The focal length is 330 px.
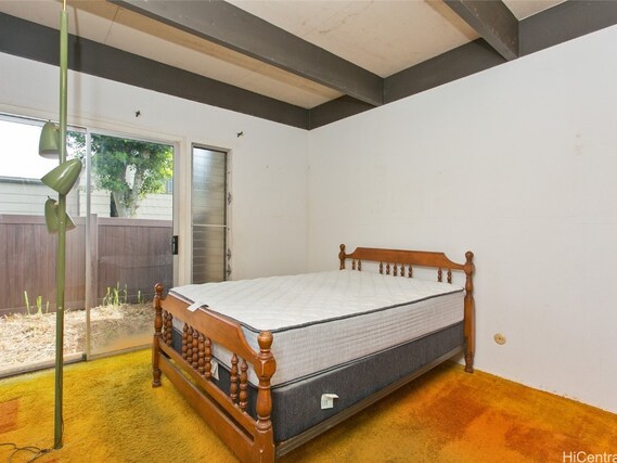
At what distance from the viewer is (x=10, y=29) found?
96.3 inches

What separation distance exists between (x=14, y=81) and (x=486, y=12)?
341 centimetres

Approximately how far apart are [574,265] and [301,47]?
8.58 feet

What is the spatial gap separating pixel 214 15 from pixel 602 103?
2627 millimetres

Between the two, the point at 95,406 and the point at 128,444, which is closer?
the point at 128,444

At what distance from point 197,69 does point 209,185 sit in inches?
45.9

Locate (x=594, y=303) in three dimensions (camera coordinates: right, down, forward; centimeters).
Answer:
(189, 47, 222)

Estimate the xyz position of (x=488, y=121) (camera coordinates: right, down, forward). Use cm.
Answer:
(147, -90, 273)

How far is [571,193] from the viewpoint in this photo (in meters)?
2.30

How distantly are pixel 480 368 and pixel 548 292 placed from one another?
832mm

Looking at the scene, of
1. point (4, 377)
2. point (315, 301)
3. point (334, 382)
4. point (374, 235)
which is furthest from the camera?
point (374, 235)

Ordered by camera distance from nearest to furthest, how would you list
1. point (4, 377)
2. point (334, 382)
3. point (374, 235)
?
1. point (334, 382)
2. point (4, 377)
3. point (374, 235)

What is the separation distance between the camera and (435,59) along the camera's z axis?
306 centimetres

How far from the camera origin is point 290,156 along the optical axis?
424 centimetres

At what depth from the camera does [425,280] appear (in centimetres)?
308

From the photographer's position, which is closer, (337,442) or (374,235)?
(337,442)

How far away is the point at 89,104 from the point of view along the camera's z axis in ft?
9.18

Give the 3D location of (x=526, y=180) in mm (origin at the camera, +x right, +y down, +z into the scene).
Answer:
(1639, -383, 2514)

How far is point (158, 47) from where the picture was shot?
2.88 meters

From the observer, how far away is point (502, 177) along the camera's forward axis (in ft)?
8.67

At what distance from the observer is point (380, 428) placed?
1.94 meters

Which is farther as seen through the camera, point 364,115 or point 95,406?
point 364,115

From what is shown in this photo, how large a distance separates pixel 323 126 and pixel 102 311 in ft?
10.5
